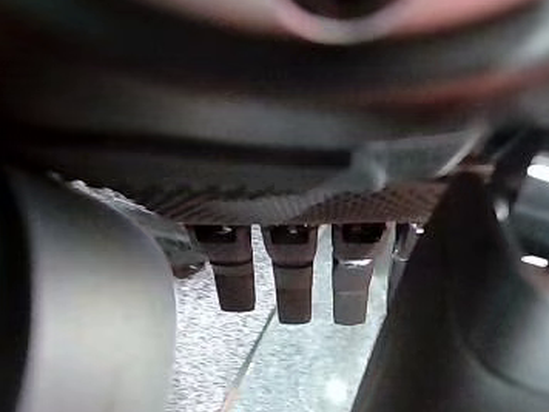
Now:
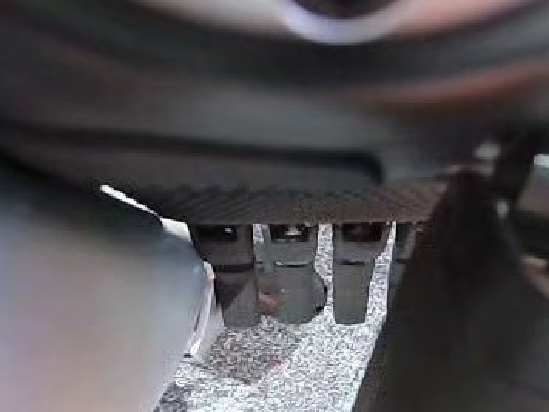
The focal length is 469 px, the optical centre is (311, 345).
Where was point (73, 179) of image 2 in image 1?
on the gripper
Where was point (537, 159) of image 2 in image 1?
on the gripper
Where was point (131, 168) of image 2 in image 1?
on the gripper
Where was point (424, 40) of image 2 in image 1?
on the gripper
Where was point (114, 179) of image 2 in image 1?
on the gripper
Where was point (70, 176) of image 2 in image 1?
on the gripper
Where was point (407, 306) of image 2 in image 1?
on the gripper
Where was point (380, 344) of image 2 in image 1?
on the gripper
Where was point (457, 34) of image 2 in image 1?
on the gripper
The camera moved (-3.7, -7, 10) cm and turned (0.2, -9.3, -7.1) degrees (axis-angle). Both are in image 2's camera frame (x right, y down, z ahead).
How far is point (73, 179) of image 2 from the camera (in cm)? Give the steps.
In image 1: it moves with the camera, so can't triangulate
Depth by eye ≈ 6.6 cm
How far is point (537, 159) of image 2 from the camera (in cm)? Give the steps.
In image 1: it moves with the camera, so can't triangulate
Depth by eye ≈ 5.4 cm
